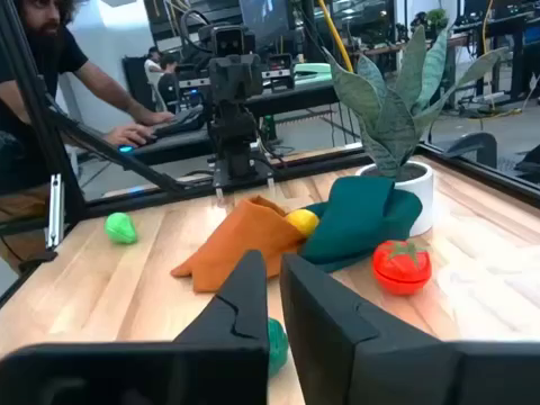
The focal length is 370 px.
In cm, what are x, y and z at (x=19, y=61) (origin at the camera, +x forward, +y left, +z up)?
(61.0, 44.6, 25.3)

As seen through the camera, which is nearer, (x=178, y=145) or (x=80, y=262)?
(x=80, y=262)

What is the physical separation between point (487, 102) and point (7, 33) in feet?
14.479

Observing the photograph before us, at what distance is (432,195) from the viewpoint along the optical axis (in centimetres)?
48.4

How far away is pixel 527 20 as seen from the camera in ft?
12.349

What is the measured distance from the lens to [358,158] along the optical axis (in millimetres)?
798

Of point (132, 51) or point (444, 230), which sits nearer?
point (444, 230)

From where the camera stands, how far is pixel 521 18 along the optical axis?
3.748 metres

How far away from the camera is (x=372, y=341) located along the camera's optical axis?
61mm

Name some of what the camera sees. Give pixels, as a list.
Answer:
- person [20,101]

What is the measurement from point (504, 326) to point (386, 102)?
0.244 m

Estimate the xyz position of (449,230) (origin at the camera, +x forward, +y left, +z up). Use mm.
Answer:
(492, -228, -36)

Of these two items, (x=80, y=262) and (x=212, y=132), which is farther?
(x=212, y=132)

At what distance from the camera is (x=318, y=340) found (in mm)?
71

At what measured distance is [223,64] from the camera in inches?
21.74

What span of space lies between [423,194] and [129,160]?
0.563 metres

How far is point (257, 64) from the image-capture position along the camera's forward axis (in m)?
0.560

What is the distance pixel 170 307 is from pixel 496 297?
0.335 metres
